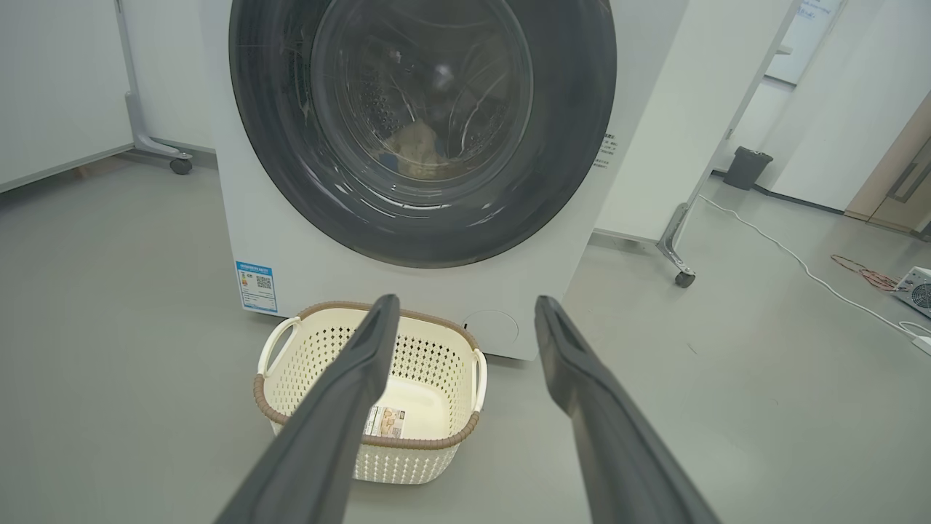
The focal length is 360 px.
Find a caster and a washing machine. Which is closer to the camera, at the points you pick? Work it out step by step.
Caster: at (179, 164), depth ≈ 120.1 cm
Washing machine: at (425, 118), depth ≈ 51.8 cm
Compare the depths: 51.8 < 120.1
Closer to the camera: washing machine
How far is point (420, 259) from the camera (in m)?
0.55
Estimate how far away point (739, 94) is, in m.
1.05
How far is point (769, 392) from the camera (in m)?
0.82
